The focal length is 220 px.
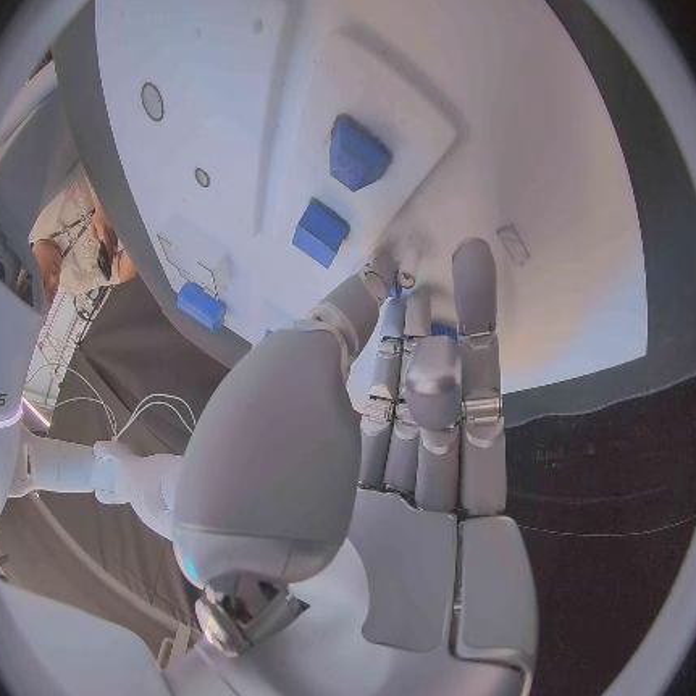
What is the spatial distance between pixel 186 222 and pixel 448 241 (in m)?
0.201

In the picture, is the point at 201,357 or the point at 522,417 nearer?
the point at 522,417

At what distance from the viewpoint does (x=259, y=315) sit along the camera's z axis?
23.0 cm

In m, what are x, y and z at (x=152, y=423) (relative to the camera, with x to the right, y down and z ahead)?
(-0.917, 0.275, 0.756)

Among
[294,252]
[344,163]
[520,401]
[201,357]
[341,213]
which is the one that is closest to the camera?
[344,163]

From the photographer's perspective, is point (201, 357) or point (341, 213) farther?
point (201, 357)

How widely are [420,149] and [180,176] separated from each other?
0.498 ft

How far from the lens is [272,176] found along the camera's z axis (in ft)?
0.329

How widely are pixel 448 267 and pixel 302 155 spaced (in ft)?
0.269

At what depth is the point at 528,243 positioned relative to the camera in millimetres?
75

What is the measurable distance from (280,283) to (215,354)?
19.50 inches

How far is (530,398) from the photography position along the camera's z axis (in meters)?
0.153

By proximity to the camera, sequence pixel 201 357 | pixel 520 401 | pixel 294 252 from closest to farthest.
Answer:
pixel 294 252 < pixel 520 401 < pixel 201 357

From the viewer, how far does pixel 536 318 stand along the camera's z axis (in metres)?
0.099

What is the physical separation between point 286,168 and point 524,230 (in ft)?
0.373

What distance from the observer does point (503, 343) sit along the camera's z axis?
4.92 inches

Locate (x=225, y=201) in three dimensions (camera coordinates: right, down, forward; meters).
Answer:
(-0.076, -0.075, 0.114)

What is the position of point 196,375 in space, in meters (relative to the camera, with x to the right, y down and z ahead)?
(-0.744, 0.101, 0.917)

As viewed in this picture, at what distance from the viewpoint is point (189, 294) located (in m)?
0.224

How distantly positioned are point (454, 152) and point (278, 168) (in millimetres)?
83

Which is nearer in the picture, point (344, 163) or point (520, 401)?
point (344, 163)

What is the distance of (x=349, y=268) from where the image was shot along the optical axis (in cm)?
12.4

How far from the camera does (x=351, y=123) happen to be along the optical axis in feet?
0.215
